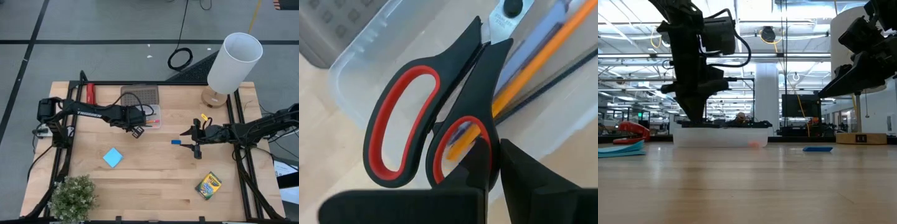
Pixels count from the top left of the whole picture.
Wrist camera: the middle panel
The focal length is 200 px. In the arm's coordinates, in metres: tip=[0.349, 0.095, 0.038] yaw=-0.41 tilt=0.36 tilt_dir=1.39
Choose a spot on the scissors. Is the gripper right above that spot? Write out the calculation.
Scissors: pixel (431, 124)
Going straight down, the gripper lands at: (495, 138)
Error right in the picture: about -0.032 m
Error up in the picture: about 0.014 m
Picture right, in the arm's axes = (cos(yaw), sin(yaw)) = (cos(-0.41), sin(-0.41)) = (0.917, -0.399)
Picture up, in the arm's axes = (-sin(yaw), cos(yaw)) = (0.399, 0.917)
Move = error right * picture right + error up * picture up = -0.032 * (0.917, -0.399) + 0.014 * (0.399, 0.917) = (-0.024, 0.026) m
Goal = tip + move = (0.349, 0.095) + (-0.024, 0.026) = (0.325, 0.121) m
Distance to move = sqrt((-0.024)^2 + 0.026^2) = 0.035 m
Lined up (within 0.02 m)? 0.035 >= 0.02, so no
